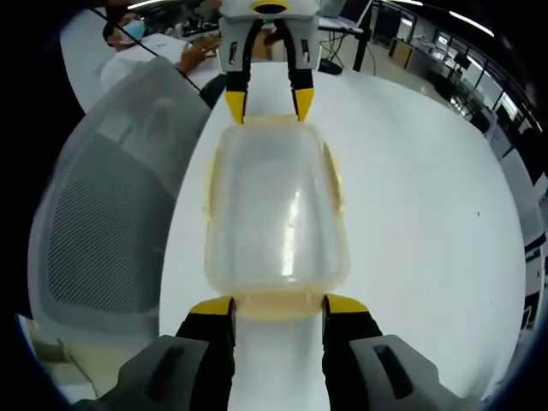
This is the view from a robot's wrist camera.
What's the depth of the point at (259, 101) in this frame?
31.9 cm.

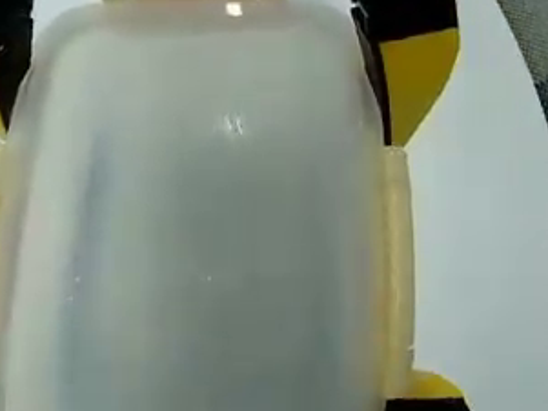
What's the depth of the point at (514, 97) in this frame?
19.2 cm.

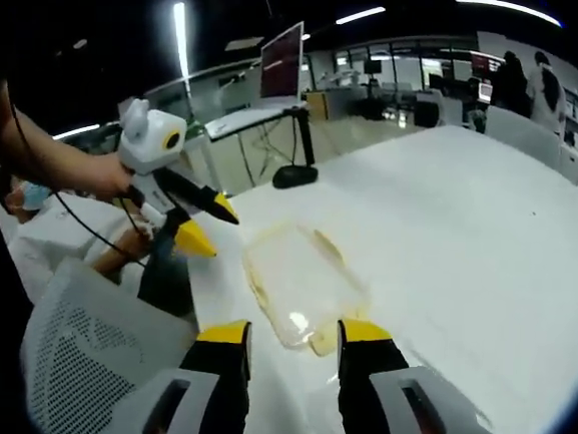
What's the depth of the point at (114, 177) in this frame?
19.3 cm.

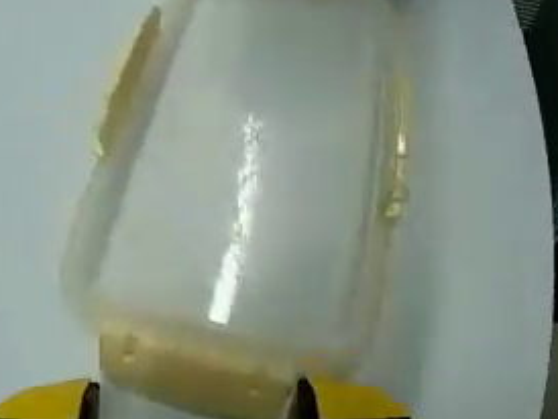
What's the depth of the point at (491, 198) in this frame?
16.1 cm.

